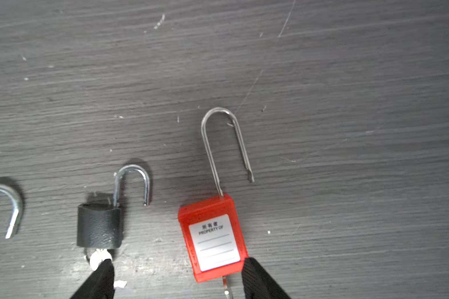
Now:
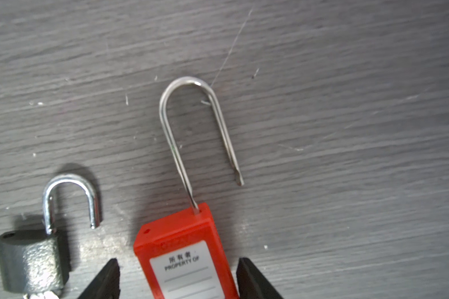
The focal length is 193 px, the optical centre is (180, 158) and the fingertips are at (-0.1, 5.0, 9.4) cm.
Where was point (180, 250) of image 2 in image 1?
[210, 220]
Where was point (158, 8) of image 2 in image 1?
[204, 65]
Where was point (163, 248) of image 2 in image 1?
[199, 217]
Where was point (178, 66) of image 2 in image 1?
[214, 100]
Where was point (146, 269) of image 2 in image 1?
[186, 233]
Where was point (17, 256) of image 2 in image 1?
[92, 218]
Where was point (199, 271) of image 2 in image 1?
[222, 237]
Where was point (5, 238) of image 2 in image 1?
[85, 206]
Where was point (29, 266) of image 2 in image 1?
[99, 227]
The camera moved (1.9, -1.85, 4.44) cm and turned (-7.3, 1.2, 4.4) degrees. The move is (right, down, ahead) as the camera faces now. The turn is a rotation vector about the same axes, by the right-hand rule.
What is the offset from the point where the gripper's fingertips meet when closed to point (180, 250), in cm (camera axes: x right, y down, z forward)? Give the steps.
Same point in image 1: (210, 220)
Lens distortion: small
With the camera's turn undone = (210, 220) rotated by (7.3, -1.2, -4.4) degrees = (209, 191)
Parallax in y = 191 − 250 = -59 px
Pixels from centre = 191 − 158 = 33 px
Depth = (focal length × move down − pixels from centre × move ahead) / parallax = (193 × (-1.85) − 33 × 4.44) / (-59) = (-357.05 − 146.52) / (-59) = -503.57 / (-59) = 8.5 cm
Right of the camera ≈ 0.0 cm
Down from the camera ≈ 3.8 cm
Offset = (right, down, depth) − fingertips = (0.0, 3.8, 8.5) − (-0.1, 5.0, 9.4) = (0.1, -1.2, -0.9) cm
Would the fingertips close on that exact spot? maybe
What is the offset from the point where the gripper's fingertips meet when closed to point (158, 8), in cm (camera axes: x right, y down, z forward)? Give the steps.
Same point in image 1: (204, 65)
Lens distortion: small
With the camera's turn undone = (204, 65) rotated by (7.3, -1.2, -4.4) degrees = (193, 31)
Parallax in x = 193 − 158 = 35 px
Pixels from centre = 193 − 180 = 13 px
Depth = (focal length × move right − pixels from centre × move ahead) / parallax = (193 × 1.9 − 13 × 4.44) / 35 = (366.7 − 57.72) / 35 = 308.98 / 35 = 8.8 cm
Right of the camera ≈ -1.0 cm
Down from the camera ≈ -6.5 cm
Offset = (right, down, depth) − fingertips = (-1.0, -6.5, 8.8) − (-0.1, 5.0, 9.4) = (-0.9, -11.5, -0.6) cm
Would the fingertips close on that exact spot? no
